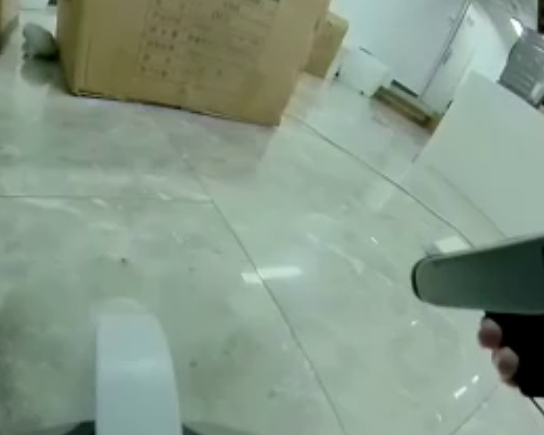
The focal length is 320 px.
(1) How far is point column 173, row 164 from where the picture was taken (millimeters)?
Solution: ~490 mm
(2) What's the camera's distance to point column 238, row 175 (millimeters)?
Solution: ~561 mm
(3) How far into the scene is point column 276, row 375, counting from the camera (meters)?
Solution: ~0.274 m
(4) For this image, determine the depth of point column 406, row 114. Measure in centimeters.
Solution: ~456.9 cm
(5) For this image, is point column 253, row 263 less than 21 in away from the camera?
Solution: Yes
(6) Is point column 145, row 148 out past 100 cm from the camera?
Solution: No
